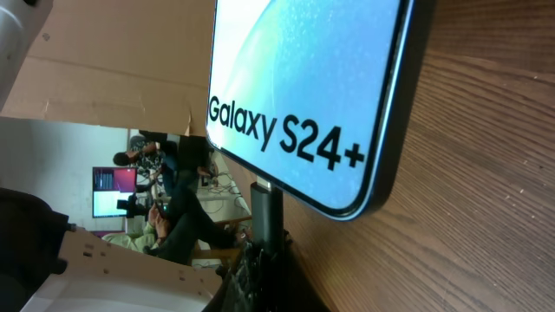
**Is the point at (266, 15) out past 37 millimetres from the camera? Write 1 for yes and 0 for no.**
1

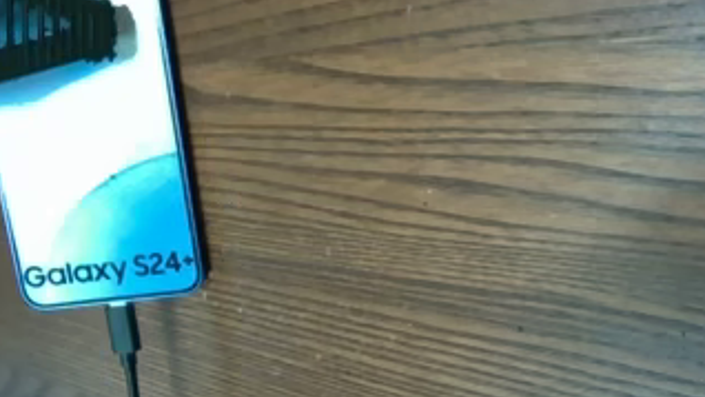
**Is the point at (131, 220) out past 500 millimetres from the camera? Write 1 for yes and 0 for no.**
0

